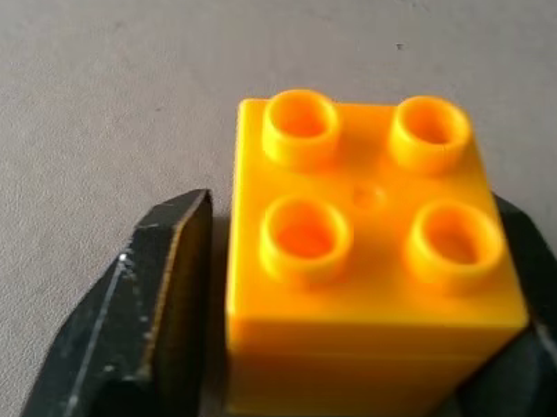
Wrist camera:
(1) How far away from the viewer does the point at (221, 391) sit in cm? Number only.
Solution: 8.8
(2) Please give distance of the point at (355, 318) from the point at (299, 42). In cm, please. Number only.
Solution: 9.2
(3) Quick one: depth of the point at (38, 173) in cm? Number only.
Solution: 10.8
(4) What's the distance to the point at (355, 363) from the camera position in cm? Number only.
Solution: 7.0
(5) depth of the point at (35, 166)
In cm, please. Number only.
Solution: 11.0
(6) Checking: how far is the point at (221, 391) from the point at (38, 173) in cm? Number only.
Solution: 5.7
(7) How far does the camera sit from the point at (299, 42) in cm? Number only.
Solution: 13.6
